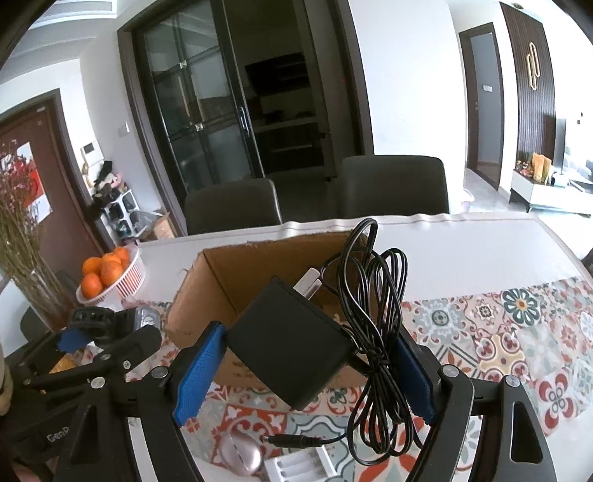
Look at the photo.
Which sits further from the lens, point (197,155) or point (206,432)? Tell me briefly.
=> Point (197,155), by depth.
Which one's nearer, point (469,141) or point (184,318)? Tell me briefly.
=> That would be point (184,318).
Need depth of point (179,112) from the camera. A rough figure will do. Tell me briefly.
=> It's 1379 mm away.
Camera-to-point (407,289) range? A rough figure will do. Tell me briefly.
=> I'd estimate 387 mm.
